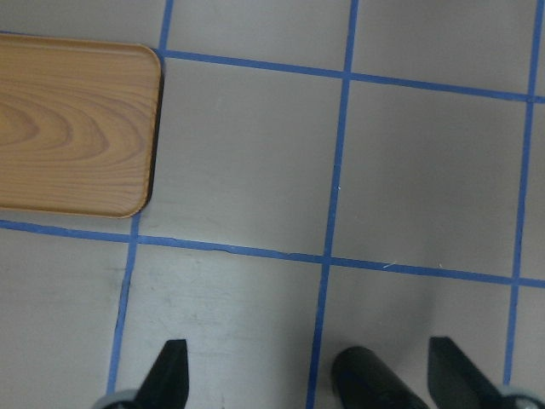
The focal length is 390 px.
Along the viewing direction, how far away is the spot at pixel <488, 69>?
Around 520mm.
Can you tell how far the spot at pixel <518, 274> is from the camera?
The camera is 501mm from the spot at pixel <518, 274>.
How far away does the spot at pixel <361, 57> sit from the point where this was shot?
Roughly 516mm.
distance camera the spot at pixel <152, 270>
Roughly 488mm from the viewpoint.
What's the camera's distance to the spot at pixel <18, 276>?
Around 483mm.
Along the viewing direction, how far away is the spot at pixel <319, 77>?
Its depth is about 513mm.
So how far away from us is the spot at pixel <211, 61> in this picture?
Roughly 510mm.
